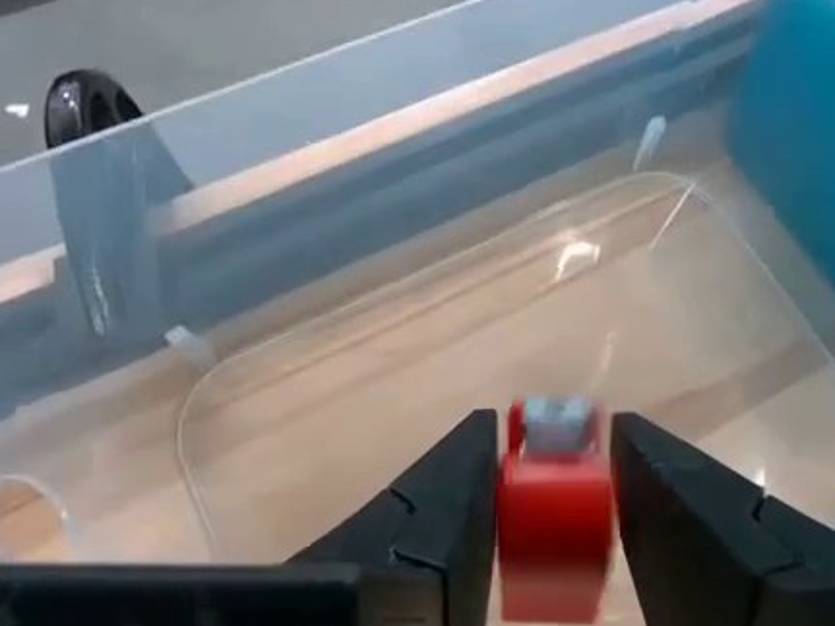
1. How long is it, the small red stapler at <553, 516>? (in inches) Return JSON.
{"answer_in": 1.4}
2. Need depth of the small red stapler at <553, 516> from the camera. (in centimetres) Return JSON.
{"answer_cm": 8.8}
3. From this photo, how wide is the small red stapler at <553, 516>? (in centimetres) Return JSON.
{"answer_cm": 1.7}
